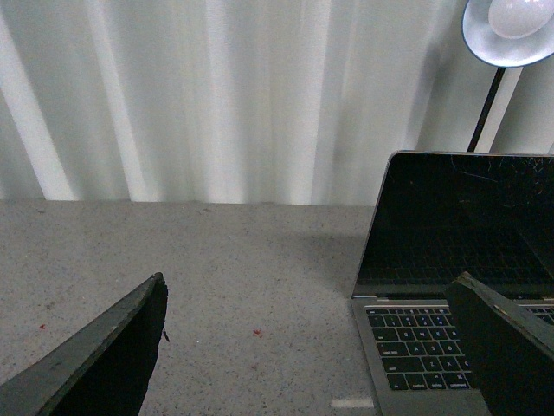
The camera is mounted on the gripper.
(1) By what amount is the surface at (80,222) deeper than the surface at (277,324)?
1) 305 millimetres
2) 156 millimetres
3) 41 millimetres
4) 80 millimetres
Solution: 2)
